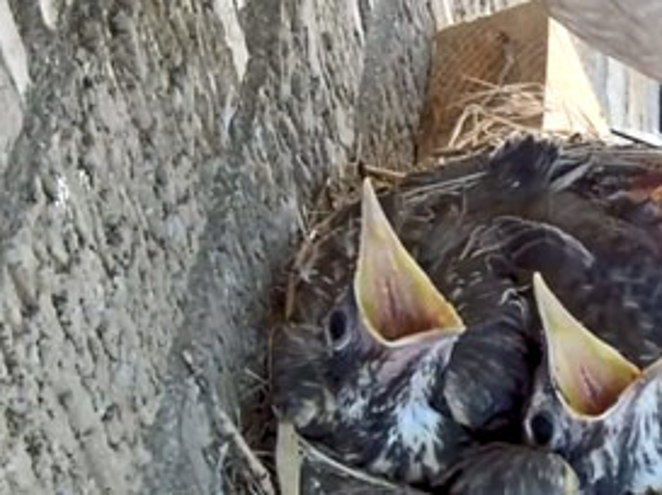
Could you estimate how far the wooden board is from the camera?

around 1.07 m

